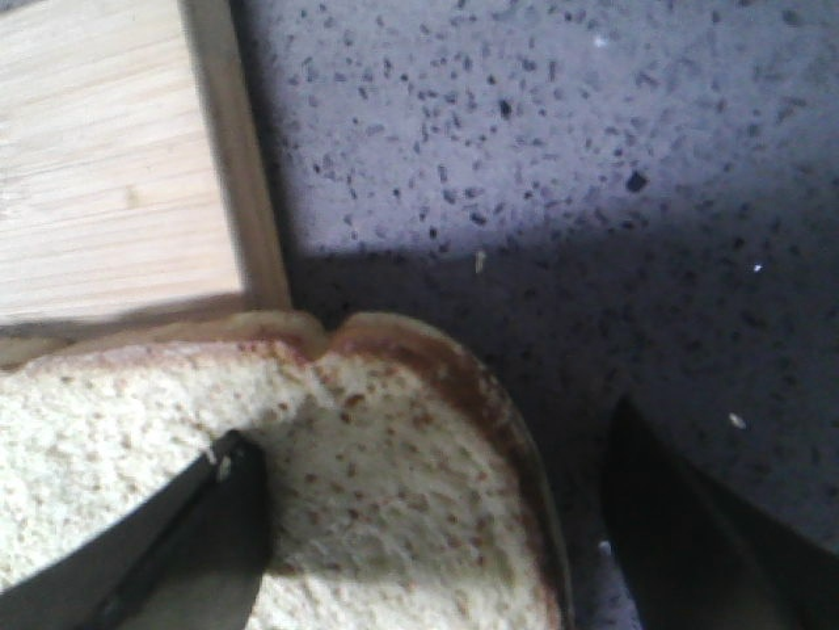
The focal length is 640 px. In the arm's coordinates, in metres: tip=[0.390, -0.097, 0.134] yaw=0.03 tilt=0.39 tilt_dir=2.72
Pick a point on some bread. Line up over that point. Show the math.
Bread: pixel (414, 521)
Where the gripper would land: (431, 477)
Error right in the picture ~ -0.001 m
Error up in the picture ~ -0.005 m
Picture right, in the arm's axes = (cos(yaw), sin(yaw)) = (cos(0.03), sin(0.03)) = (1.000, 0.030)
Picture up, in the arm's axes = (-sin(yaw), cos(yaw)) = (-0.030, 1.000)
Move = error right * picture right + error up * picture up = -0.001 * (1.000, 0.030) + (-0.005) * (-0.030, 1.000) = (-0.001, -0.005) m
Target = tip + move = (0.390, -0.097) + (-0.001, -0.005) = (0.389, -0.102) m
Length of the move = sqrt((-0.001)**2 + (-0.005)**2) = 0.005 m
Already lined up (within 0.02 m)? 0.005 < 0.02, so yes
